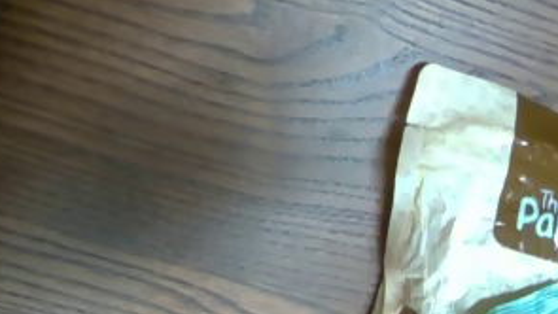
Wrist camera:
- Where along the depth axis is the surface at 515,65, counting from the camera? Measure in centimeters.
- roughly 26.9 centimeters
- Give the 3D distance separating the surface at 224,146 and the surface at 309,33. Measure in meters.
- roughly 0.060 meters
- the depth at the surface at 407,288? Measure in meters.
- roughly 0.264 meters
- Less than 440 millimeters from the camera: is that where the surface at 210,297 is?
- yes
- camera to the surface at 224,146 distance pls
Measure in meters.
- roughly 0.263 meters
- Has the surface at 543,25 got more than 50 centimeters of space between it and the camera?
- no
